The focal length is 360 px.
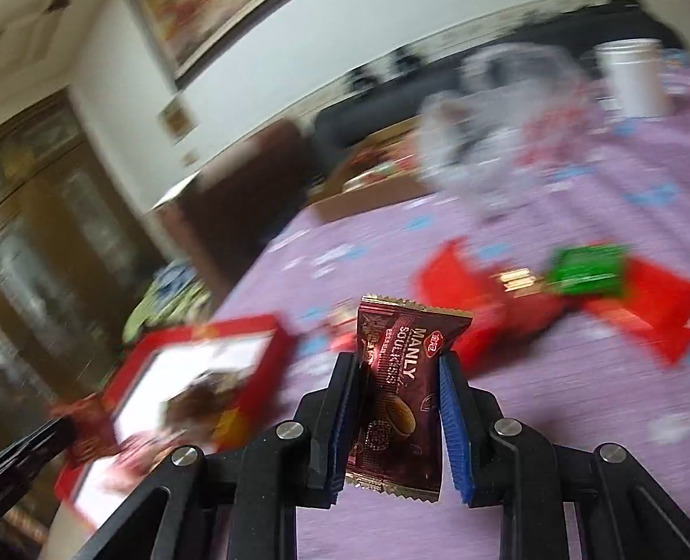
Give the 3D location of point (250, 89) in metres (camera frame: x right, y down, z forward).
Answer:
(-0.610, -1.142, 1.890)

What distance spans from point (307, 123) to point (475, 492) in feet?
6.866

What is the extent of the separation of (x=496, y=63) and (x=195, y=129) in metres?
2.468

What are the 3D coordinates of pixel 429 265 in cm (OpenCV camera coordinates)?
(6.4, -1.1, 26.4)

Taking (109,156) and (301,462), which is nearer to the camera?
(301,462)

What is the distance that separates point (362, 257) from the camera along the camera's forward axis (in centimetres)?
39.1

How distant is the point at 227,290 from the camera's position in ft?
4.760

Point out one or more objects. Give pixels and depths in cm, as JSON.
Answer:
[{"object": "dark brown Manly snack packet", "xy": [398, 404], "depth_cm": 11.1}, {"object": "purple flowered tablecloth", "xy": [674, 392], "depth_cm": 11.1}, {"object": "green sweet", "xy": [588, 268], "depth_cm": 17.0}]

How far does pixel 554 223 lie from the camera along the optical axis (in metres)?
0.260

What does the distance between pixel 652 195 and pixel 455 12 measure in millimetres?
1577

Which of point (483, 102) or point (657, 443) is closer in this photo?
point (657, 443)

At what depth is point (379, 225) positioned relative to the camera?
43.4 cm

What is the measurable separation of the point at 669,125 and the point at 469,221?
0.956 feet

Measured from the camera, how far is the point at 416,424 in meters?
0.108

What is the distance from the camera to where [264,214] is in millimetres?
1618

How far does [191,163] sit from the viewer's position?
2.463m

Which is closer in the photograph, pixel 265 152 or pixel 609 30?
pixel 609 30

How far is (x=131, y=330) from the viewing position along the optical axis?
215.0cm
